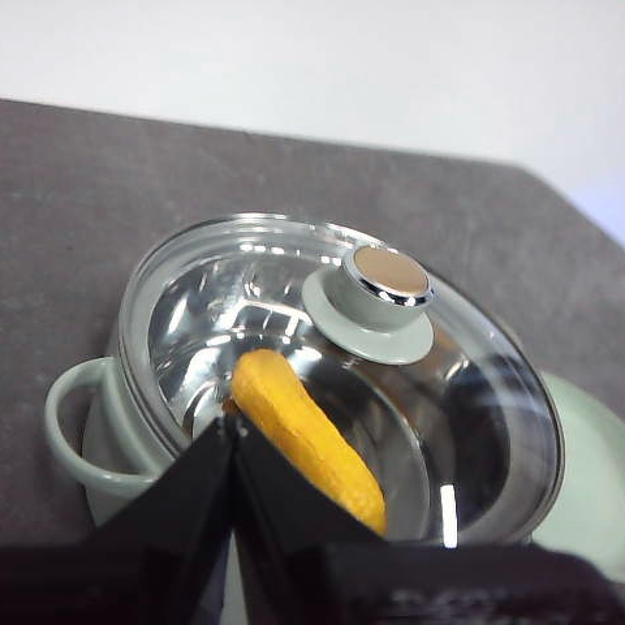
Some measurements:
Prompt: If the hand keeps moving straight where it points, how far until the fingertips are level with the lid at x=453, y=429? Roughly is fine.
Response: 20 centimetres.

Prompt: how far left or right do the fingers have to go to be in line with the lid at x=453, y=429
Roughly is fine.
Response: 14 centimetres right.

